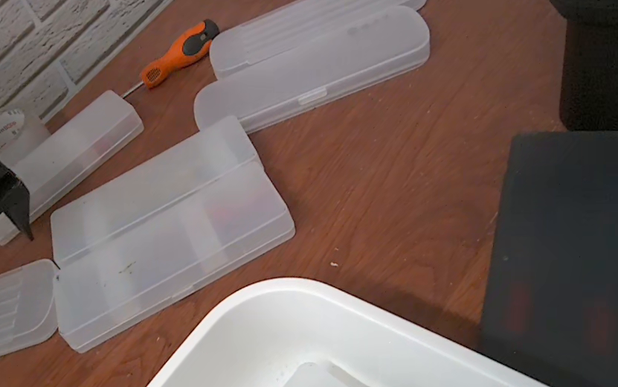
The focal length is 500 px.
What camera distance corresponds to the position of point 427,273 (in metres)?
0.345

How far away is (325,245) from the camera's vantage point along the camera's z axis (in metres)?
0.378

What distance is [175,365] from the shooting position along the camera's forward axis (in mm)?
250

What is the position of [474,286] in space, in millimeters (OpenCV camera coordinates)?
(98, 56, 332)

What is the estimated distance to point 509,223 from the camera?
332mm

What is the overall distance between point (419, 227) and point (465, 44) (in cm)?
19.4

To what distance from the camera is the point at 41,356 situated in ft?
1.199

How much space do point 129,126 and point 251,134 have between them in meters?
0.145

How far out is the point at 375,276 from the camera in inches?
13.84

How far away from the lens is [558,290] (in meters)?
0.298

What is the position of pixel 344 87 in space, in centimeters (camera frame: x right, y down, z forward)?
(2.7, -8.6, 48.7)

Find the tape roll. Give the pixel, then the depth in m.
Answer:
(8, 129), 0.569 m

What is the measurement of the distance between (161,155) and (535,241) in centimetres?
30.9

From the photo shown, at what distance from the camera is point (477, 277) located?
0.336 m

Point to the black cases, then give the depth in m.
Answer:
[562,266], 0.307 m

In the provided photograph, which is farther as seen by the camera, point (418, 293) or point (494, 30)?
point (494, 30)

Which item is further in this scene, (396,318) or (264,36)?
(264,36)
